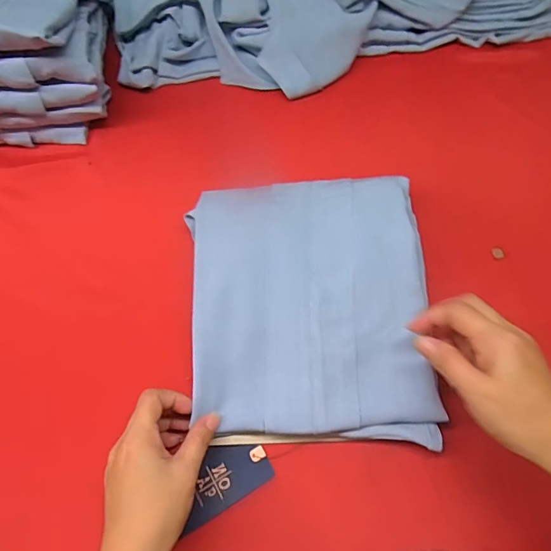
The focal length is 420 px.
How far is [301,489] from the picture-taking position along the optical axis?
0.363 metres

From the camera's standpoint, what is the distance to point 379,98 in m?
0.531

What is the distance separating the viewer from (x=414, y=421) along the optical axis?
0.354 metres

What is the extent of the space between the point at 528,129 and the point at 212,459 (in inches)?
19.49

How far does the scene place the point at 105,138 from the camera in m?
0.504

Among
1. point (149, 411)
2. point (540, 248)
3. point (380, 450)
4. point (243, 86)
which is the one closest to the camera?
point (149, 411)

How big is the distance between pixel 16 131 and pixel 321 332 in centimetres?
40.3

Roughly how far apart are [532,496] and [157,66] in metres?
0.578

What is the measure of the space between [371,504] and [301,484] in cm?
6.0

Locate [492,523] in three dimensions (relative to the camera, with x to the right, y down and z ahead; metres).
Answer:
(0.175, 0.200, 0.342)

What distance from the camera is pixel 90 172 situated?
48.6cm

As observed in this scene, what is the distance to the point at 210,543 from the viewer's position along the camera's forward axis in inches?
13.50

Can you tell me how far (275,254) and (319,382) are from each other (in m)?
0.120

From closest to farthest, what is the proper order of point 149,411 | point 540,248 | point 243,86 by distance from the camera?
point 149,411
point 540,248
point 243,86

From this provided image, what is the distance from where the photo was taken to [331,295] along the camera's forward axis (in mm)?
382

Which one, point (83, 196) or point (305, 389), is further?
point (83, 196)

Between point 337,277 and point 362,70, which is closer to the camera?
point 337,277

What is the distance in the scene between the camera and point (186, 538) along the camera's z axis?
33.9 centimetres

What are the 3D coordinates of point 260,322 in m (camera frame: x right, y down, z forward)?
(-0.013, 0.042, 0.378)

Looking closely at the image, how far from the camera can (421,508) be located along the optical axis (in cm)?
34.9

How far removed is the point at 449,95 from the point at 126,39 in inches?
16.15

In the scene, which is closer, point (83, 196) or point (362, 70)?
point (83, 196)

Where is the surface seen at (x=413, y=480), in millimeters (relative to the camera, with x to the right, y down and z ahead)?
(115, 171, 354)
